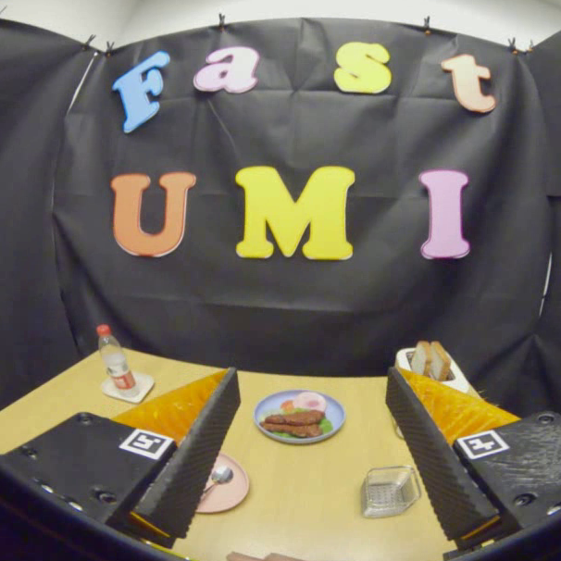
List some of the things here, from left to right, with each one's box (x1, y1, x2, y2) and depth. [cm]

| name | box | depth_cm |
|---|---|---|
| plastic bottle | [96, 324, 136, 391] | 51.3 |
| white coaster | [101, 371, 155, 404] | 60.3 |
| orange letter | [110, 172, 195, 257] | 83.7 |
| blue letter | [112, 51, 170, 133] | 80.5 |
| yellow letter | [236, 166, 355, 260] | 86.1 |
| blue plate | [254, 390, 345, 444] | 59.3 |
| yellow letter | [334, 42, 392, 94] | 81.9 |
| orange letter | [441, 55, 496, 113] | 79.9 |

